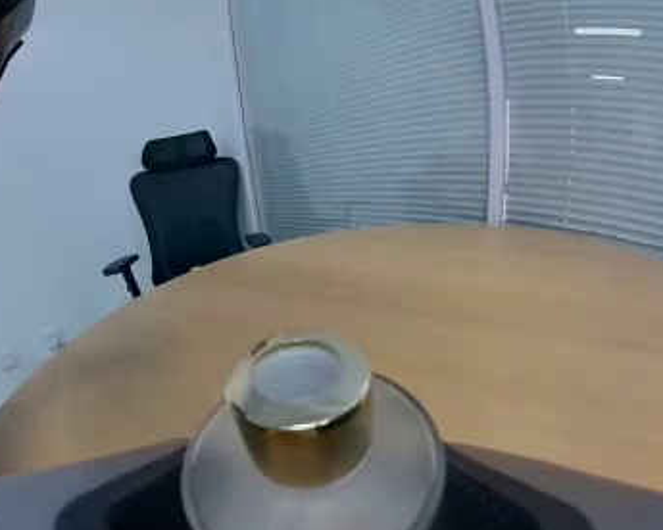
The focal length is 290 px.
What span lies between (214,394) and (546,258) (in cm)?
50.1

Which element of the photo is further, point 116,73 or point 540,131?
point 116,73

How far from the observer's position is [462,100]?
67.4cm

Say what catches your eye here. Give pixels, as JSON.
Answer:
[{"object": "gold cap", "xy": [304, 383]}]

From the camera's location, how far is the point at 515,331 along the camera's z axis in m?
0.231

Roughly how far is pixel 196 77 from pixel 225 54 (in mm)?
222

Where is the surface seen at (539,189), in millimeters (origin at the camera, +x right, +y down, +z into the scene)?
(492, -190, 614)

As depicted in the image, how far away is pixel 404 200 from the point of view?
2.881ft

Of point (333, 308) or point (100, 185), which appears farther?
point (100, 185)

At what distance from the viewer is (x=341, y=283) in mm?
368

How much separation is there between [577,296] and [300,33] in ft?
3.807

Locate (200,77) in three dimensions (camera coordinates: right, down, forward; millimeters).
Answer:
(-665, -1002, 1328)

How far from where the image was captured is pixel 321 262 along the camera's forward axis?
1.527 ft

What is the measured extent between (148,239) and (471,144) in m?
1.360

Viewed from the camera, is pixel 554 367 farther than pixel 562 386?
Yes

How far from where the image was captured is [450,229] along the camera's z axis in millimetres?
632

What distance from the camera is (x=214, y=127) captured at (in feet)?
4.639

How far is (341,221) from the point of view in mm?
1083
